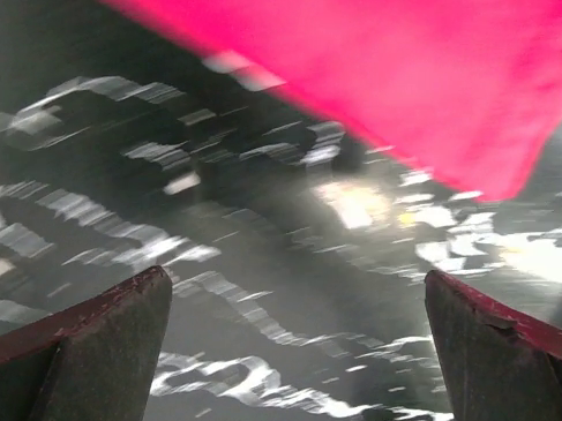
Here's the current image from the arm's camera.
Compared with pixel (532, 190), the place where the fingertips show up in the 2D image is lower.
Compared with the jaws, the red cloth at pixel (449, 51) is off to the right.
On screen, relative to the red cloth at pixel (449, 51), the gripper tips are lower.
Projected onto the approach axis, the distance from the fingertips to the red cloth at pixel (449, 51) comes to 7.8cm.
